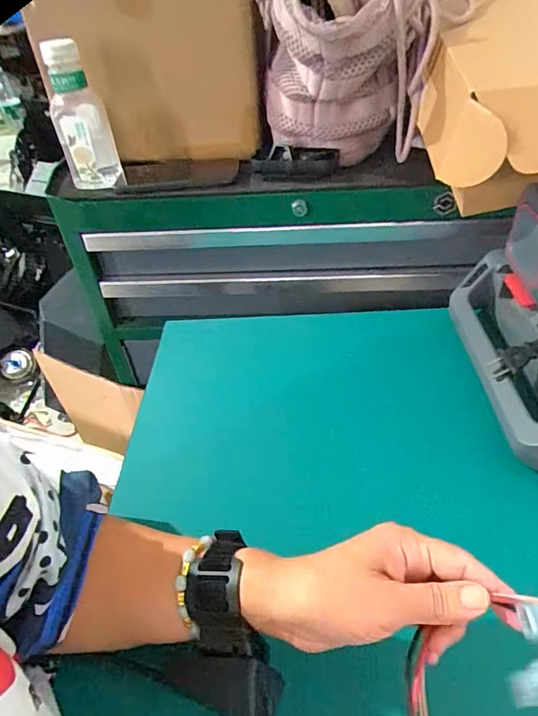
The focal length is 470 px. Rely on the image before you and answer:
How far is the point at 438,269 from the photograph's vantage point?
64.9 centimetres

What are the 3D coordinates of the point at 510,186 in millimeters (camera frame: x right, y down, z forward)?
(240, -171, 463)

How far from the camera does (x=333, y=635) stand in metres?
0.249

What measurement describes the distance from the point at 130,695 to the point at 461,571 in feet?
0.745

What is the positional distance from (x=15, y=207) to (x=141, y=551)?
1.568 metres

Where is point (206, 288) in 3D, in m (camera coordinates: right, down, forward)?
(-0.091, -0.102, 0.681)

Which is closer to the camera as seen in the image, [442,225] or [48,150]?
[442,225]

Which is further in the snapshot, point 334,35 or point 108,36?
point 108,36

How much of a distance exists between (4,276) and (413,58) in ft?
5.518

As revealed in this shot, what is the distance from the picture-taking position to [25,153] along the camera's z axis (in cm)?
161.7

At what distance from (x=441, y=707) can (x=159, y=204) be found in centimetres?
57.2

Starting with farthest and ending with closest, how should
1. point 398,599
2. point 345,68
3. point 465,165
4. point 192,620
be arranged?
point 345,68 > point 465,165 > point 192,620 > point 398,599

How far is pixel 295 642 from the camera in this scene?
0.885 feet

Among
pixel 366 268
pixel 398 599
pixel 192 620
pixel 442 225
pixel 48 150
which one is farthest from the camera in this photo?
pixel 48 150

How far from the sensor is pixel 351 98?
0.540 m

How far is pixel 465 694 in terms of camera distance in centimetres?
29.1

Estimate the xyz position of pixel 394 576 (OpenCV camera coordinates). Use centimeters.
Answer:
(7.1, 12.3, 26.3)

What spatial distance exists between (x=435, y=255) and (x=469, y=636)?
46.6 centimetres

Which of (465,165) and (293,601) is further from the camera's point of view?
(465,165)

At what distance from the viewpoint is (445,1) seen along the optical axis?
1.636 ft

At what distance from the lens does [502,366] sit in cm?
43.1

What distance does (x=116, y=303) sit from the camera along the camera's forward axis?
71.5 cm

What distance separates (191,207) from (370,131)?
0.248 metres
